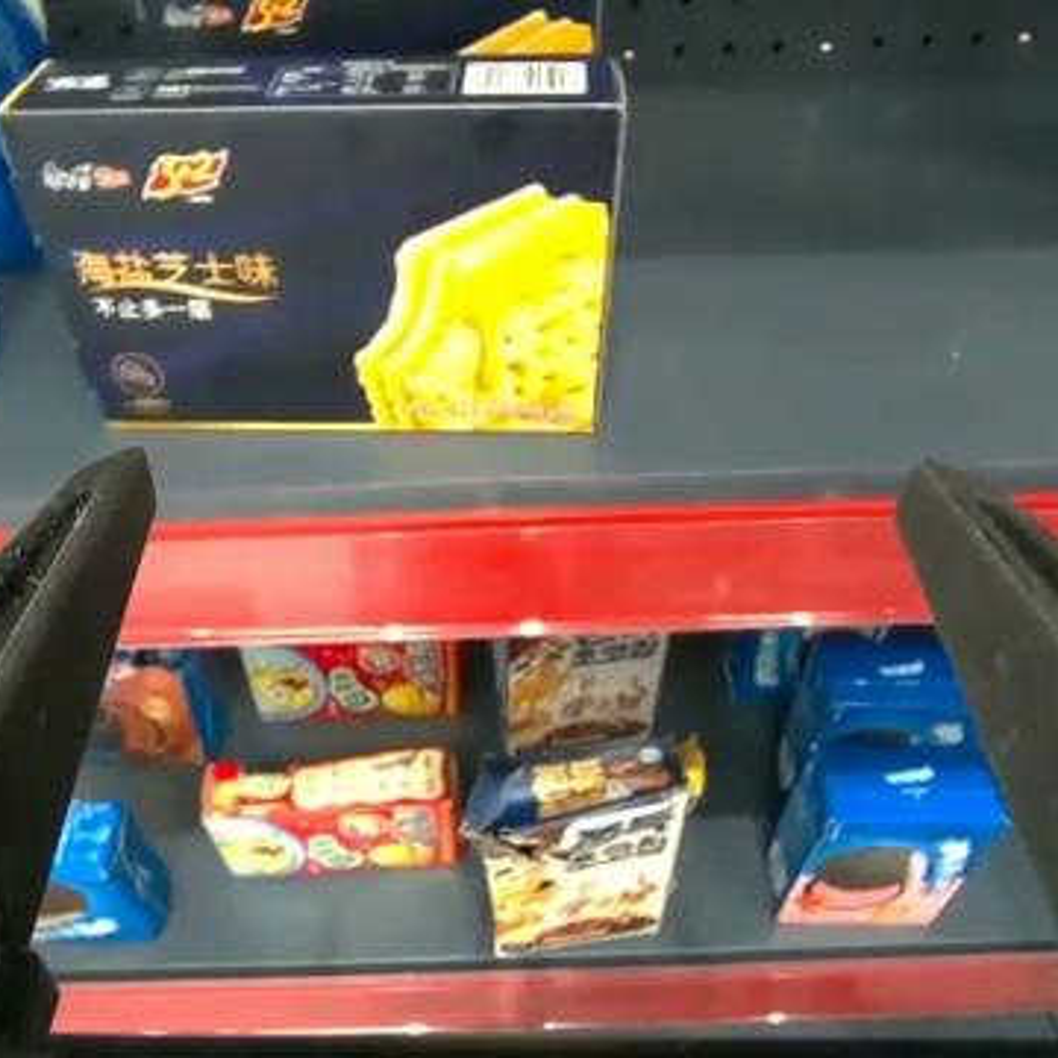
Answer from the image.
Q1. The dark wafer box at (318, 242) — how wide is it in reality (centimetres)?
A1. Approximately 9.8 centimetres

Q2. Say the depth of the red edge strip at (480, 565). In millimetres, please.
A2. Approximately 270 millimetres

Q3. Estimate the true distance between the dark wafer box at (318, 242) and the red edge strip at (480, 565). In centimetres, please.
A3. Approximately 9.6 centimetres

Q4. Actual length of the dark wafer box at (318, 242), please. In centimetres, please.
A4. Approximately 14.6 centimetres

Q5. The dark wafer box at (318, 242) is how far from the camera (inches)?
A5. Approximately 9.5 inches

